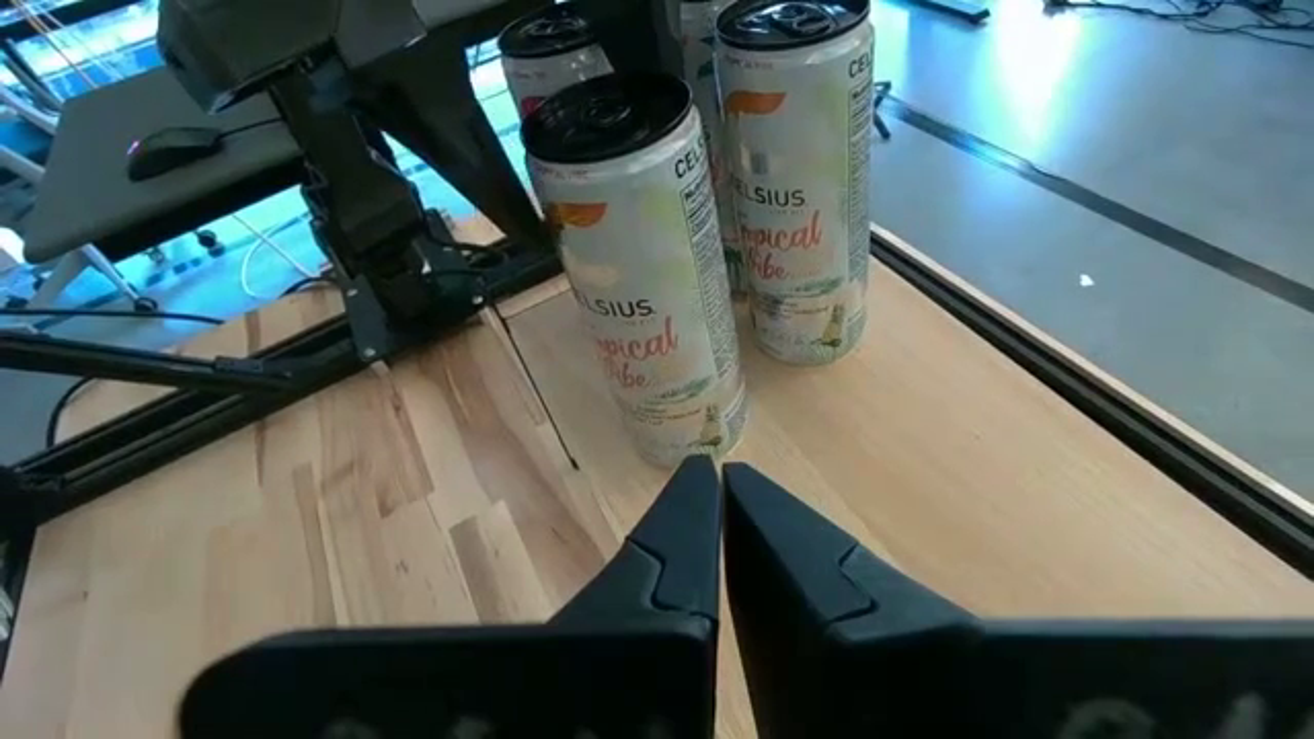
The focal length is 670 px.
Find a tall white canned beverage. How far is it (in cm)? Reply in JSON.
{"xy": [612, 132], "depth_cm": 19.4}
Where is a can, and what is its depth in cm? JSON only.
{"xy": [555, 58], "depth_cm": 24.8}
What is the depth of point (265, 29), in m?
0.153
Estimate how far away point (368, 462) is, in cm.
54.0
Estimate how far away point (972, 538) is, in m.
0.251
